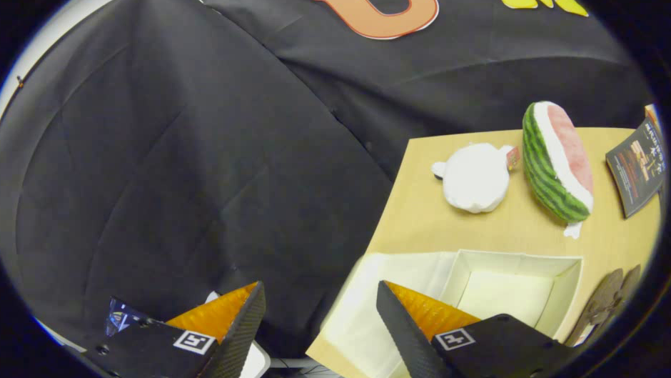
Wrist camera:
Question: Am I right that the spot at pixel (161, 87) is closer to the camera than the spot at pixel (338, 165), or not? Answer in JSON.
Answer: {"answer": true}

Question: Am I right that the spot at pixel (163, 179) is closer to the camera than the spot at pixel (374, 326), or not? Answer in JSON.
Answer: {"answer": false}

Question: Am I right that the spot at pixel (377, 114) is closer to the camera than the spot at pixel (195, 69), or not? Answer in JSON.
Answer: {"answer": false}

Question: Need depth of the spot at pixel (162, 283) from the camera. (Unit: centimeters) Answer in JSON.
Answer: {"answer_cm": 65.7}

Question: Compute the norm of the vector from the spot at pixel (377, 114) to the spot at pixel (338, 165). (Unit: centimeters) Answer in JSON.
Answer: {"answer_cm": 28.4}

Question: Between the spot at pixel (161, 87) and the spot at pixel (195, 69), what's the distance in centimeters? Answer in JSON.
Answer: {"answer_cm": 13.5}

